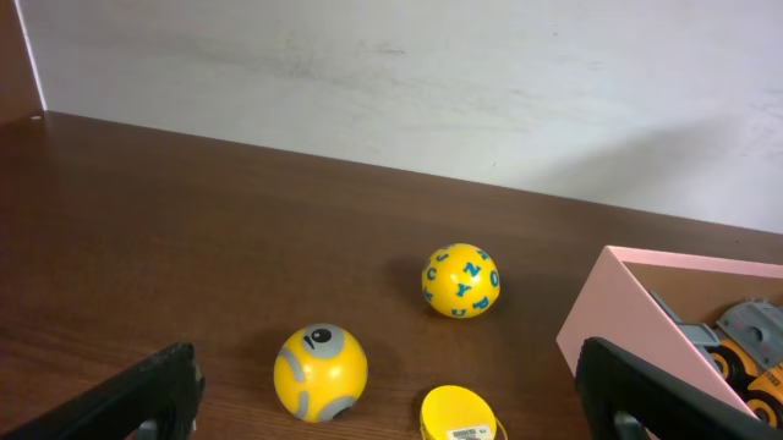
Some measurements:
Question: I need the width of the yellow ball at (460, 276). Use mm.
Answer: Just about 64 mm.

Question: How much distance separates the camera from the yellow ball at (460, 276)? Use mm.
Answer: That's 319 mm.

